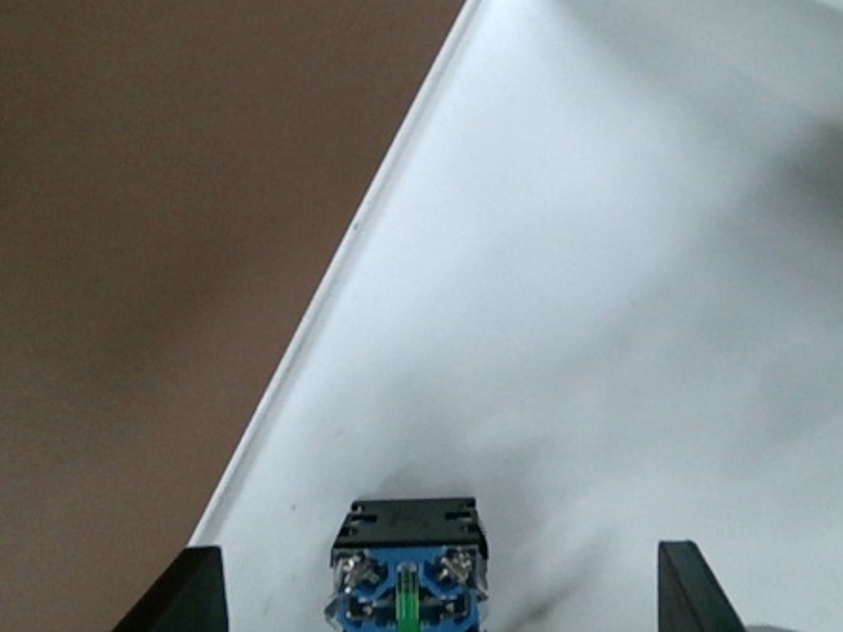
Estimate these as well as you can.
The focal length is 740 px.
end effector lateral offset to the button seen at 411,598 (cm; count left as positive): 0.8
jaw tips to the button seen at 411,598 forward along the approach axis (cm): 0.9
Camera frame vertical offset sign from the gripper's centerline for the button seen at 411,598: down
